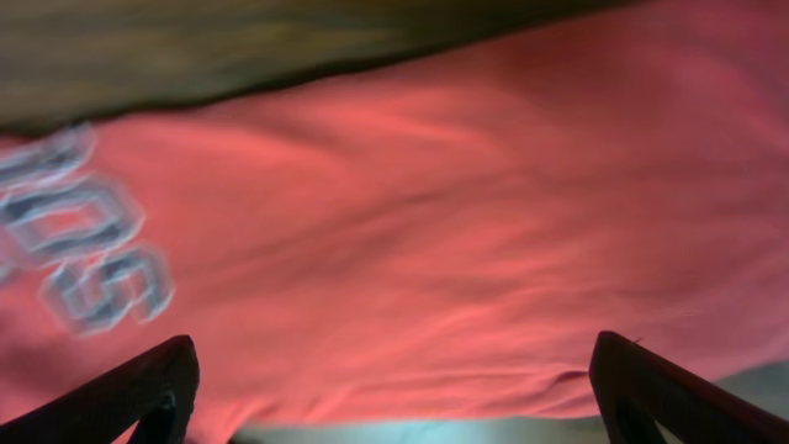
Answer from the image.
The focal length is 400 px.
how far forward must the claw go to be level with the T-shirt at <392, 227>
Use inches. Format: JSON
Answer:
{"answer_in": 4}
